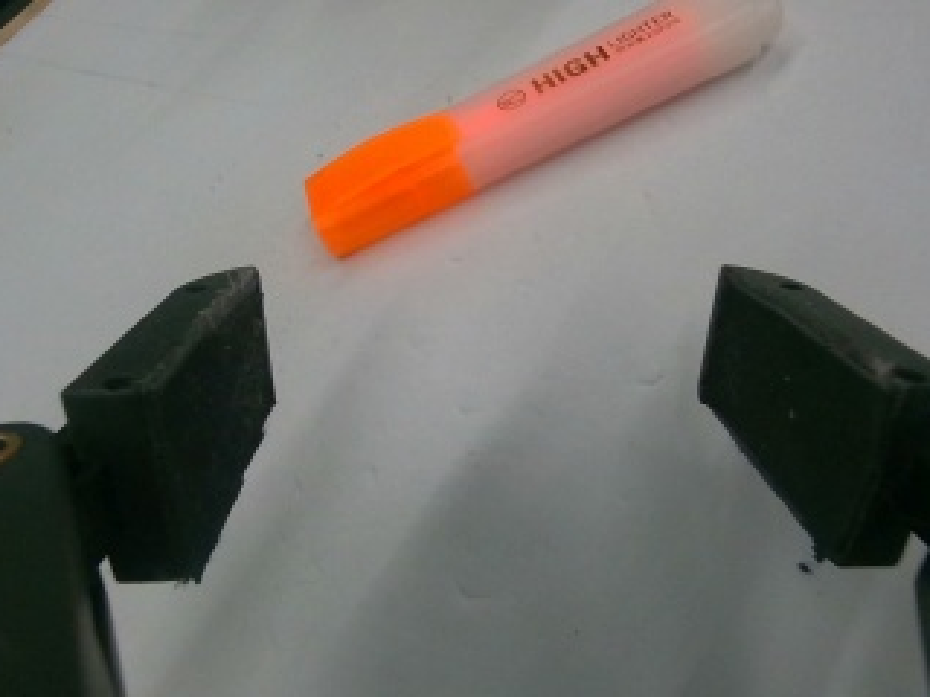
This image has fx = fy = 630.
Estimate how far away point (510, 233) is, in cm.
15.1
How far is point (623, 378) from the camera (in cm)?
12.2
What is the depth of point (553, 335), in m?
0.132
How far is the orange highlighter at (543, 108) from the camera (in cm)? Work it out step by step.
Actual size ≈ 2.2 cm
Edges: (525, 71), (563, 149)
Size in pixels = √((563 − 525)² + (149 − 71)²) = 87 px
Depth = focal length × actual size / size in pixels = 630 × 2.2 / 87 = 15.9 cm
